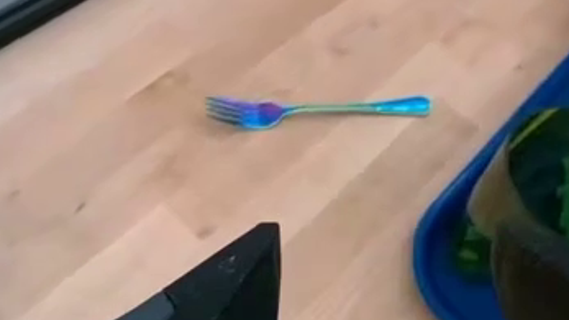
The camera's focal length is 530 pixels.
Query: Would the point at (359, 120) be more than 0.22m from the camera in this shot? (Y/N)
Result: Y
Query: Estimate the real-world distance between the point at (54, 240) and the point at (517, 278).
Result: 0.395m
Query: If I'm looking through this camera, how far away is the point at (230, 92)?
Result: 0.483m
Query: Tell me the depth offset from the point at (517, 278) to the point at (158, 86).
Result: 0.394m
